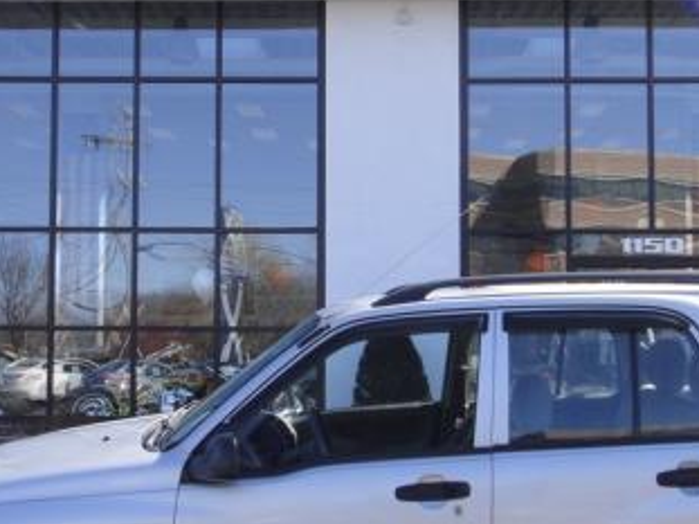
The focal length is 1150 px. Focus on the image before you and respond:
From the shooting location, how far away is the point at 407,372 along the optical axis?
4.89m

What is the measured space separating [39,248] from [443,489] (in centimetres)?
1032

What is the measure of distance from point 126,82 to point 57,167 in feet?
4.28

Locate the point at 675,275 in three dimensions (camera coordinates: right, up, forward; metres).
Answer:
(1.40, -0.06, 4.89)

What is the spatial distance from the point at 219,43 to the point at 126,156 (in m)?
1.72

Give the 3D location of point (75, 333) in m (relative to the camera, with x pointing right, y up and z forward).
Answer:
(-3.18, -0.84, 13.42)

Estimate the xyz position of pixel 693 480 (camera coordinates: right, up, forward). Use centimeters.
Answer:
(126, -80, 413)

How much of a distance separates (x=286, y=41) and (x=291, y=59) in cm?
23

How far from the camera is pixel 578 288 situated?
4624 millimetres

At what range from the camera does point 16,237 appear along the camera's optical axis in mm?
13626

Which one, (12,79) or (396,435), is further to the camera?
(12,79)

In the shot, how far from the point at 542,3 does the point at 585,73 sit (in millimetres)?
963

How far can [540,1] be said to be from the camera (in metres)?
13.5

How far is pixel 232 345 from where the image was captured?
13.3m

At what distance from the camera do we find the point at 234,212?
13460 mm

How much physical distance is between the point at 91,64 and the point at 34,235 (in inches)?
84.4

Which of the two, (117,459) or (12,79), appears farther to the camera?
(12,79)

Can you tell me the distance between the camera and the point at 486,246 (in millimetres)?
13177

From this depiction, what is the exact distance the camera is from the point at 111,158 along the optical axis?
1369 centimetres

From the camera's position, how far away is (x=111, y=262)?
13.5m

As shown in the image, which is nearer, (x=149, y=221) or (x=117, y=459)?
(x=117, y=459)
